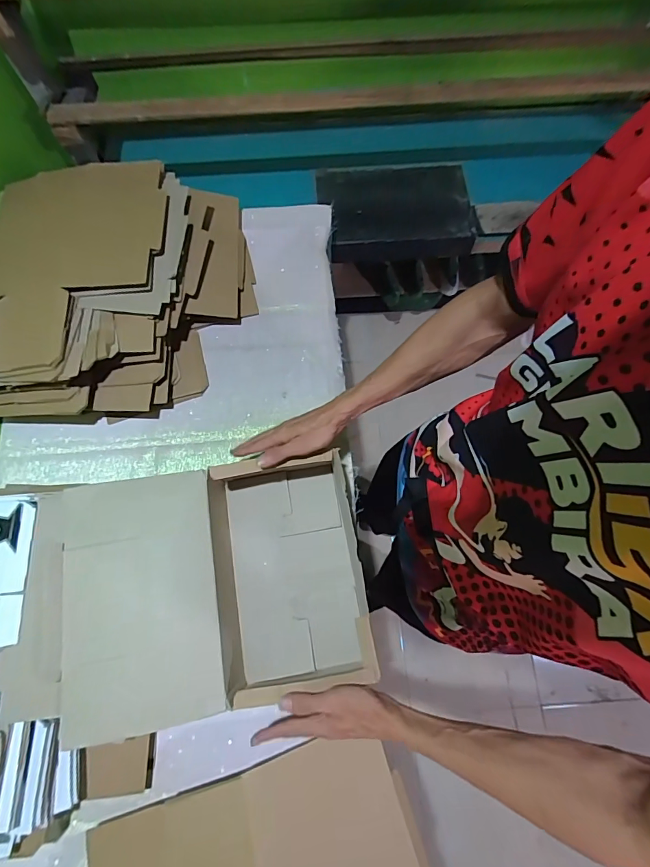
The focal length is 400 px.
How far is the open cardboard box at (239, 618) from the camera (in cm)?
58.7
